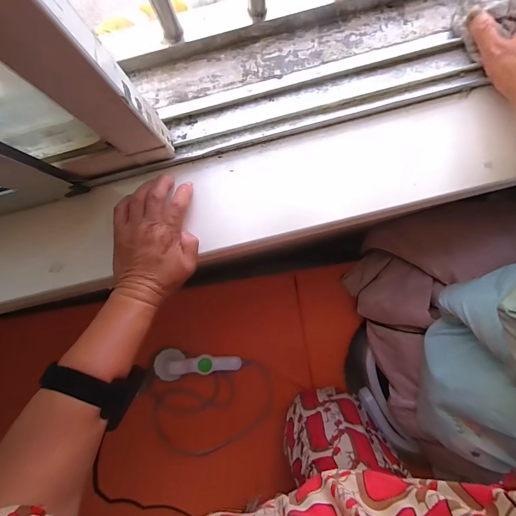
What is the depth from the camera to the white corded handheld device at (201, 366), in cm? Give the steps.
Edge pixels: (140, 392), (273, 392)
Physical size across the view: about 30.9 cm
Apparent size = 273 - 140 = 133 px
Focal length: about 320 px
Distance from the camera = focal length * physical size / apparent size = 320 * 30.9 / 133 = 74.3 cm
